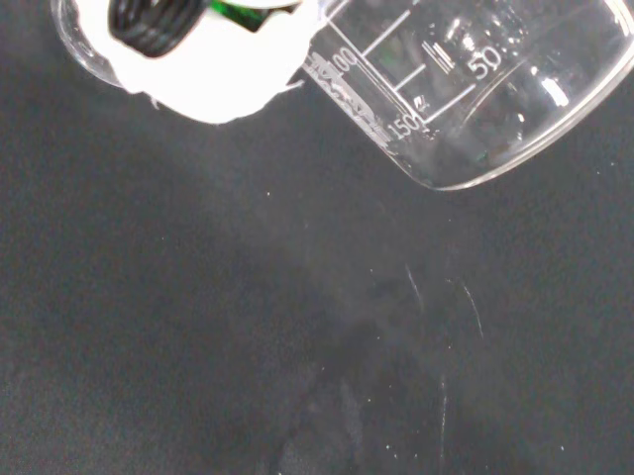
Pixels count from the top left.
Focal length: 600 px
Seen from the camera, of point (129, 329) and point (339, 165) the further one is point (339, 165).
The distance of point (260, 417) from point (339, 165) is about 0.12 m.
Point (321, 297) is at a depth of 0.28 m.
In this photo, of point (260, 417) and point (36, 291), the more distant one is point (260, 417).
